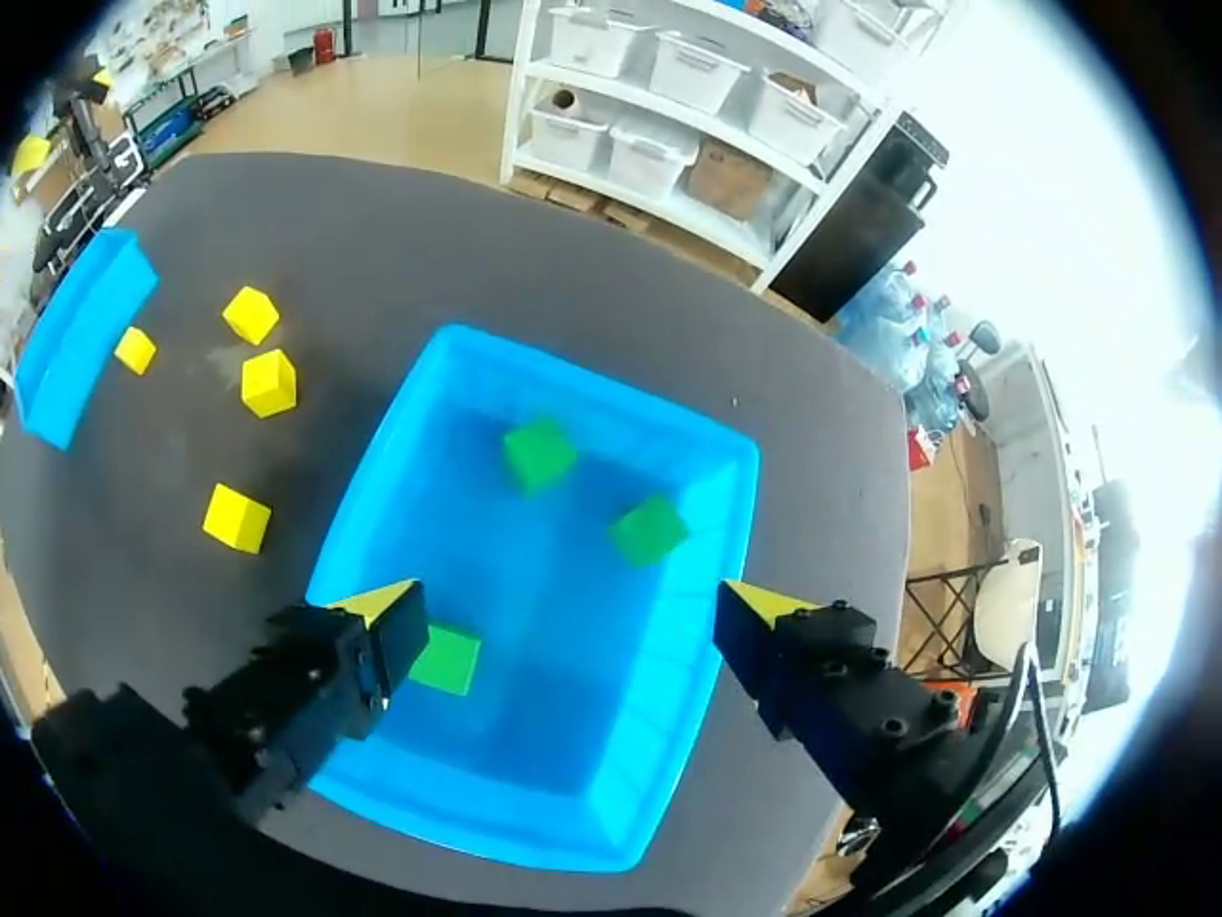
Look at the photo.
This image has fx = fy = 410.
need width of the green cube near column 652, row 530
Report lengths in cm.

Roughly 3.5 centimeters.

Please determine how far apart the green cube near column 652, row 530 and the sharp-edged yellow cube near column 252, row 316 are. Report lengths in cm.

approx 30.9 centimeters

